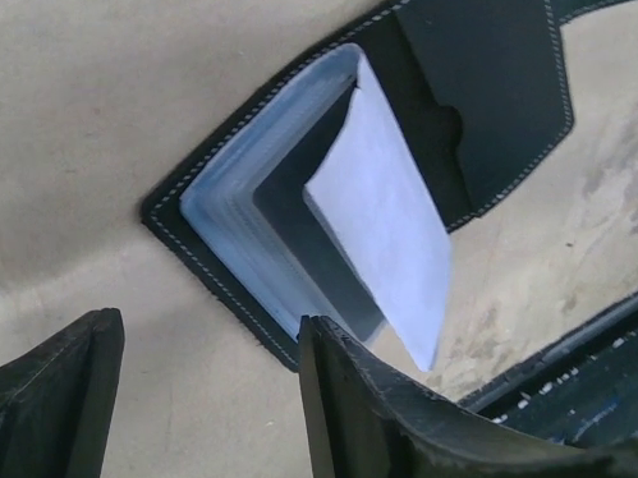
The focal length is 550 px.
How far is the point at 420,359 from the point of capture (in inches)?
7.38

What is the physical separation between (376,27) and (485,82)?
51 millimetres

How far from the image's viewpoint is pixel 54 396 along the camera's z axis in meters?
0.090

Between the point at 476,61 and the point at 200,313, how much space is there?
129 mm

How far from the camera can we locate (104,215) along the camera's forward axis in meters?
0.158

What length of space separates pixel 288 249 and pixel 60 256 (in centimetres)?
6.8

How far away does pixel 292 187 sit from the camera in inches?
6.36

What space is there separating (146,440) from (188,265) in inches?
3.10

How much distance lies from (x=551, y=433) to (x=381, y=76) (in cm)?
32.1

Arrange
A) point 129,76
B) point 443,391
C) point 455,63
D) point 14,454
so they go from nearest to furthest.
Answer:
1. point 14,454
2. point 129,76
3. point 455,63
4. point 443,391

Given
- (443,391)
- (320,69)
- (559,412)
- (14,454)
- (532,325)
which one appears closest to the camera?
(14,454)

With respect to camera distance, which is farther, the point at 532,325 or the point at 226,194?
the point at 532,325

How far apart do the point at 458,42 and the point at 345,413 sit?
0.448 feet

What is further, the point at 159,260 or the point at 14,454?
the point at 159,260

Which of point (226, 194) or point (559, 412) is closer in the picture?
point (226, 194)

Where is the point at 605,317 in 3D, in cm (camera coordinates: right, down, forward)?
(18.2, 5.0, 38.5)

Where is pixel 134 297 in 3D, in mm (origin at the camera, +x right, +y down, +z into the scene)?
(-61, 19, 175)

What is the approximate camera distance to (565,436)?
0.416 meters

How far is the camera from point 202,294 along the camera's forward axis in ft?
0.627

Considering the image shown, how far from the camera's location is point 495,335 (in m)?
0.316

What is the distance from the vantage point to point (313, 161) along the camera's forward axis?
0.164 m

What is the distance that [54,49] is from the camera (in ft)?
0.431

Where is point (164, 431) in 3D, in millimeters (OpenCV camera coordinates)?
(-60, 75, 208)
